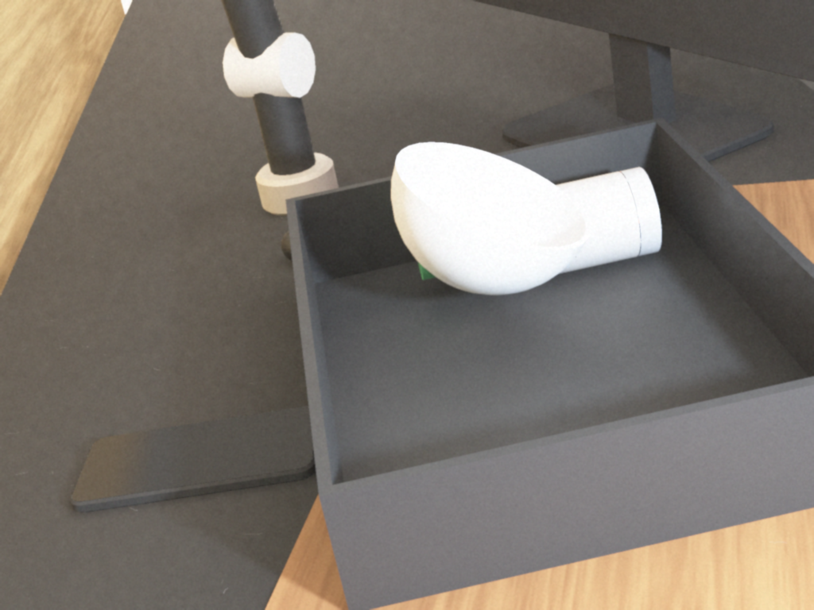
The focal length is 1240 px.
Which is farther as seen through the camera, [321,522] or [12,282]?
[12,282]

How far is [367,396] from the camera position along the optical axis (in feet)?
2.674

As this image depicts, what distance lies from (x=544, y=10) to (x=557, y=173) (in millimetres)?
295

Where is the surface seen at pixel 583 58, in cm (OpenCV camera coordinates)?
(19.7, -27.6, 138.7)

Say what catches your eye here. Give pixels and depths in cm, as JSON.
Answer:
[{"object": "bowl", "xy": [486, 208], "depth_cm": 88.3}]

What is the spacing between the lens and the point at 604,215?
0.883m

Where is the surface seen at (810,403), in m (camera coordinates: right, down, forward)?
(0.200, 0.049, 0.613)

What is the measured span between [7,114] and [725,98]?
0.766 metres

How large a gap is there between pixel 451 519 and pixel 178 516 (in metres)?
0.203

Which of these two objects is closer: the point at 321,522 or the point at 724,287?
the point at 321,522

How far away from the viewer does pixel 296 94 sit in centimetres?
108.6

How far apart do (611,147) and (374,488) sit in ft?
1.492

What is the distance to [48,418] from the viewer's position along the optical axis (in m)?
0.875

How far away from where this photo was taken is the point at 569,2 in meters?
1.158

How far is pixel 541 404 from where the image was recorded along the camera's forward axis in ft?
2.523

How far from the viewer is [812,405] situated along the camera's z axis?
61.4 centimetres

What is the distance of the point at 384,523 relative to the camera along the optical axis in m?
0.612

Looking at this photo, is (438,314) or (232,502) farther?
(438,314)
